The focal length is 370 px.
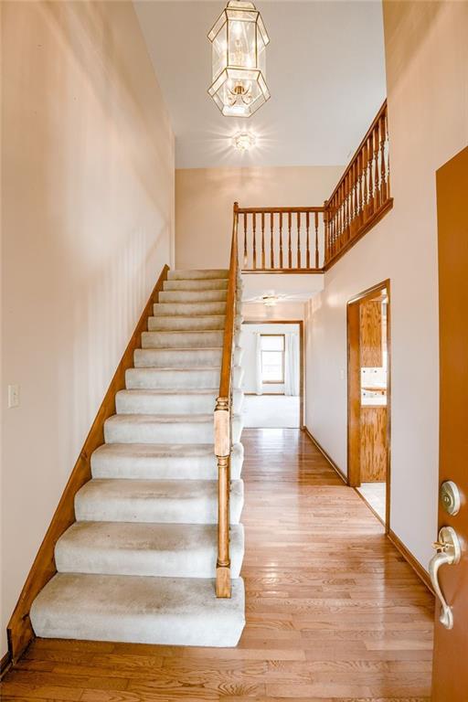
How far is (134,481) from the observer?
259 centimetres

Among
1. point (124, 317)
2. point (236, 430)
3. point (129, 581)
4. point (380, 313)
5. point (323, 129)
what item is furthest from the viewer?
point (323, 129)

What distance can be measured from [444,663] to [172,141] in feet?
20.8

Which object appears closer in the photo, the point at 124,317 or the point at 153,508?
the point at 153,508

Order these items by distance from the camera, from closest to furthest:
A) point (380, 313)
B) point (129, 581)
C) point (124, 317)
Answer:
point (129, 581), point (124, 317), point (380, 313)

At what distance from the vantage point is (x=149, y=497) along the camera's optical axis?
93.4 inches

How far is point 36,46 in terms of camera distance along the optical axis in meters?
1.99

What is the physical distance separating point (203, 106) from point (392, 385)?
465 cm

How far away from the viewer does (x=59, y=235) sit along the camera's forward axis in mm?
2250

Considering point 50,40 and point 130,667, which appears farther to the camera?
point 50,40

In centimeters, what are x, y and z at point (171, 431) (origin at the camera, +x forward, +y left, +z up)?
(288, 49, -63)

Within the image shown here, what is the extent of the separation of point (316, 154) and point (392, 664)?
6.85 meters

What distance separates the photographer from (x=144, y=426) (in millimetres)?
2891

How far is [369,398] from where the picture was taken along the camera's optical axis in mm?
4477

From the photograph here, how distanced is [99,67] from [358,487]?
180 inches

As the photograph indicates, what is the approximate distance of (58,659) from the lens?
1.78 metres

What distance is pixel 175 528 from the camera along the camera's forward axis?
2.29m

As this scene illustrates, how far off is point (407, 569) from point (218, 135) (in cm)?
609

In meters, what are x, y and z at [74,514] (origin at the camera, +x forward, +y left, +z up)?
(2.38, 1.03, -1.05)

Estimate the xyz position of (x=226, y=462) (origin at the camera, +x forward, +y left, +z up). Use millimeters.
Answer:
(1886, 40, -573)

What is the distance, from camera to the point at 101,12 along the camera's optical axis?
9.61 feet

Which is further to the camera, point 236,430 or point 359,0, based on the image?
point 359,0

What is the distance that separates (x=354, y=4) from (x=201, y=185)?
364cm
